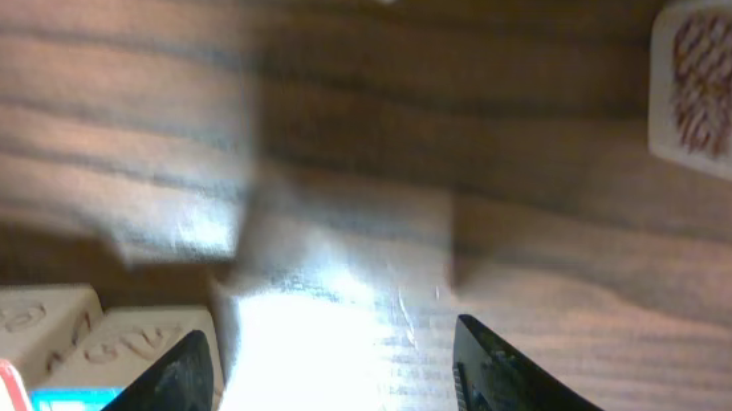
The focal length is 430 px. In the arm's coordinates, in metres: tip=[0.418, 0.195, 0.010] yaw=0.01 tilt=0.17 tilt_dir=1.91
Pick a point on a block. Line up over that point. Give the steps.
Block: pixel (699, 68)
Going straight down, the gripper lands at: (322, 320)
Offset right in the image ≈ 0.068 m
Offset up in the image ≈ 0.062 m
Image right, in the arm's axes = (cos(yaw), sin(yaw)) = (cos(0.01), sin(0.01)) = (1.000, 0.010)
Image up, in the arm's axes = (-sin(yaw), cos(yaw)) = (-0.010, 1.000)
Move = offset right * image right + offset up * image up = 0.068 * (1.000, 0.010) + 0.062 * (-0.010, 1.000) = (0.067, 0.063) m
New position = tip + move = (0.418, 0.195) + (0.067, 0.063) = (0.485, 0.258) m
Distance to move = sqrt(0.067^2 + 0.063^2) = 0.092 m
Lined up already (within 0.02 m)? 0.092 >= 0.02, so no
